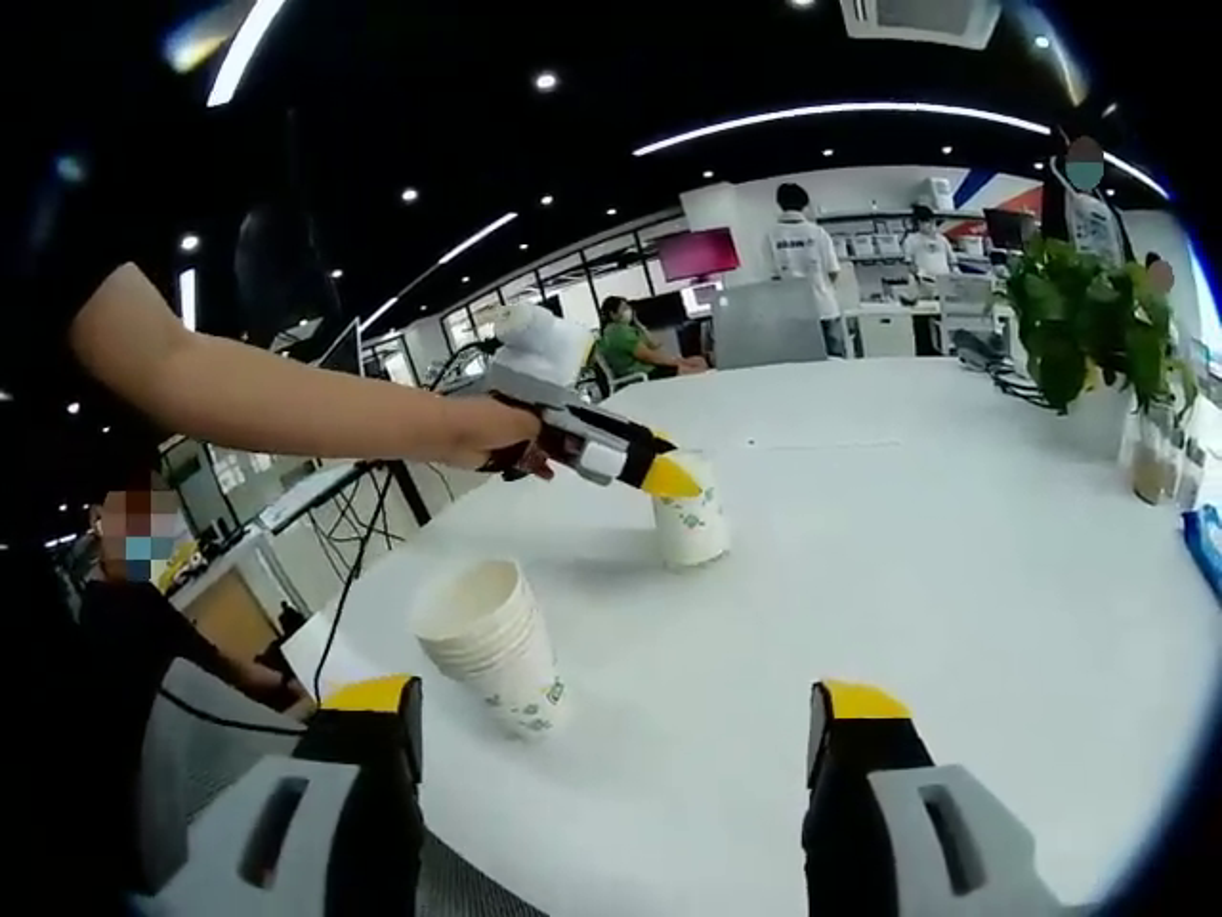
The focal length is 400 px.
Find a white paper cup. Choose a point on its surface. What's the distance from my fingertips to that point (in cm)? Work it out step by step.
Where the fingertips would meet: at (647, 653), depth ≈ 12.8 cm
White paper cup: at (694, 533), depth ≈ 34.5 cm
Forward = object depth − fingertip depth = 34.5 − 12.8 = 21.7 cm
Right of the fingertips ≈ 5.9 cm
Down from the fingertips ≈ -1.7 cm
Straight-line distance = √(forward² + right² + down²) = √(21.7² + 5.9² + (-1.7)²) = 22.6 cm
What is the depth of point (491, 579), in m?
0.240
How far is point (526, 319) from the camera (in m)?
0.258
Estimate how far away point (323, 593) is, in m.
1.644
